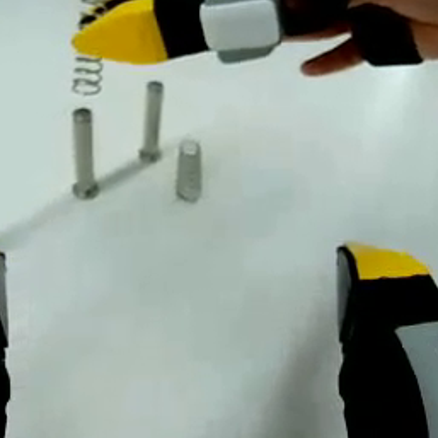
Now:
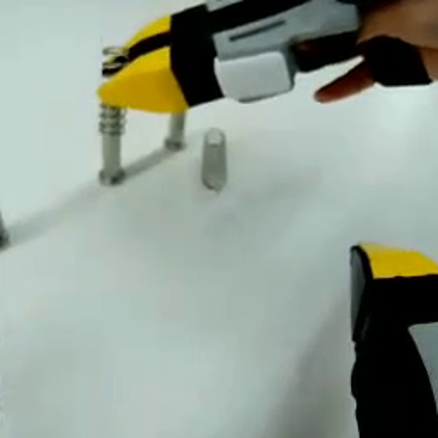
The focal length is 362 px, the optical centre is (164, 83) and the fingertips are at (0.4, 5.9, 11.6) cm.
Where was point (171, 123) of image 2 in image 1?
[145, 131]
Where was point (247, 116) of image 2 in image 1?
[224, 121]
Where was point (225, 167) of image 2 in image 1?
[200, 177]
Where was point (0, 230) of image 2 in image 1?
out of view
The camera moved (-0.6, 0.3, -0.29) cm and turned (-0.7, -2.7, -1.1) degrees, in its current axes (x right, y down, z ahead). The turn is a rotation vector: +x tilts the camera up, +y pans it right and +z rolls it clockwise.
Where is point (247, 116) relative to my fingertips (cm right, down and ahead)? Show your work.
Same point in image 1: (224, 121)
Lens distortion: small
Corrected for the turn = (224, 121) rotated by (0.7, 2.7, 1.1) degrees = (241, 118)
Parallax in x = 241 - 247 = -6 px, too small to triangulate
Depth by eye ≈ 31.5 cm
Right of the camera ≈ 7.4 cm
Down from the camera ≈ 2.9 cm
Offset = (right, down, depth) - fingertips = (7.4, 2.9, 31.5) - (0.4, 5.9, 11.6) = (7.0, -3.0, 19.9) cm
If I closed now, would that point be between the fingertips? no
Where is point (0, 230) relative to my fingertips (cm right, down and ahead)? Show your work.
Same point in image 1: out of view, so can't triangulate
Depth by eye ≈ 16.4 cm
Right of the camera ≈ -8.6 cm
Down from the camera ≈ 7.7 cm
Offset = (right, down, depth) - fingertips = (-8.6, 7.7, 16.4) - (0.4, 5.9, 11.6) = (-9.0, 1.8, 4.8) cm
If I closed now, would that point be between the fingertips? no
